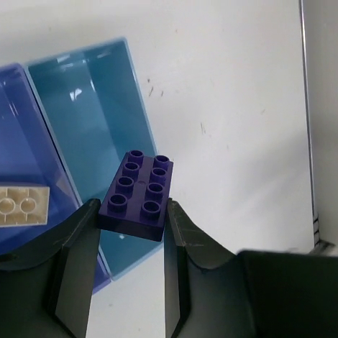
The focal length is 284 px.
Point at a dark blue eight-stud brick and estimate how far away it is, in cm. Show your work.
Pixel: (139, 193)
Opposite edges: (109, 188), (168, 200)
Span in the image = √((168 − 109)² + (200 − 188)²) = 60 px
Real span ≈ 3.1 cm
Depth = focal length × real span ÷ span in the image = 284 × 3.1 ÷ 60 = 14.7 cm
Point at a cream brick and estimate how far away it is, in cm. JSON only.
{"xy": [16, 205], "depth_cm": 21.7}
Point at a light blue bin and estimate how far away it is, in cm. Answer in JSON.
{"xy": [88, 93], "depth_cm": 25.8}
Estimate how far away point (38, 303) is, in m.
0.063
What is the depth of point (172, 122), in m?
0.318
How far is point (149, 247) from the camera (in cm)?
23.9
